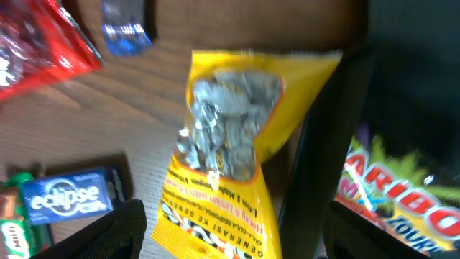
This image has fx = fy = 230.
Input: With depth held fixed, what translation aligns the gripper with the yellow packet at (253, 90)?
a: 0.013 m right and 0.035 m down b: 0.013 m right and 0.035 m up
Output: b
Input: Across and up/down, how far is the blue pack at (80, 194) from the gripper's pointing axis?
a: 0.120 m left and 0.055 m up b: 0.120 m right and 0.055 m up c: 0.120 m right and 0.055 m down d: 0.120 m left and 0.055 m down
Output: d
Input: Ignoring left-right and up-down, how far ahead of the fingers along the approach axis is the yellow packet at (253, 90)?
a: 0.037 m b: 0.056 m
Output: b
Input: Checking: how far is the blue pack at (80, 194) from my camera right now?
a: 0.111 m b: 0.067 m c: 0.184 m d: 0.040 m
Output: c
